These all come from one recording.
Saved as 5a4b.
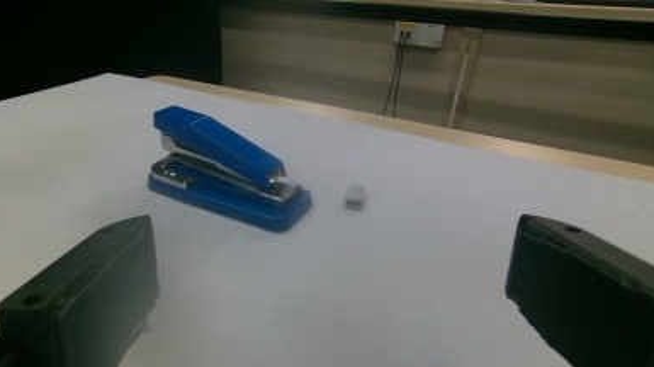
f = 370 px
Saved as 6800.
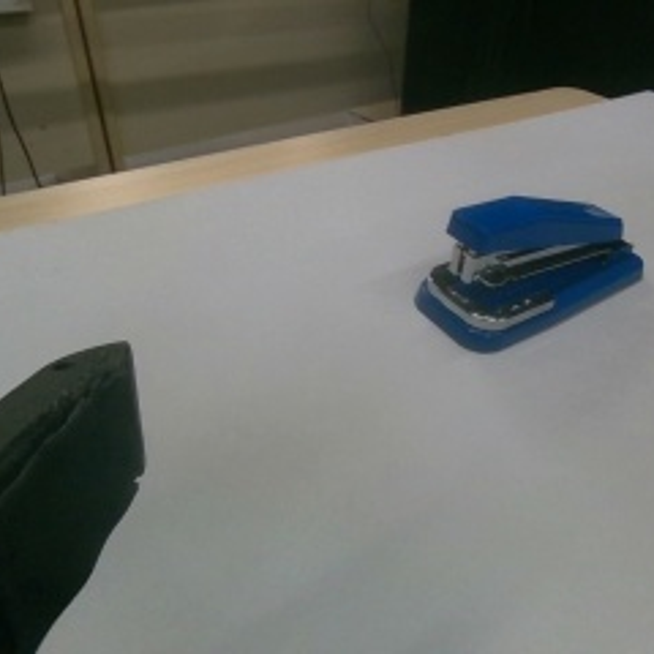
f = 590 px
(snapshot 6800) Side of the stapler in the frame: right.
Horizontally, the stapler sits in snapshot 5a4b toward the left.
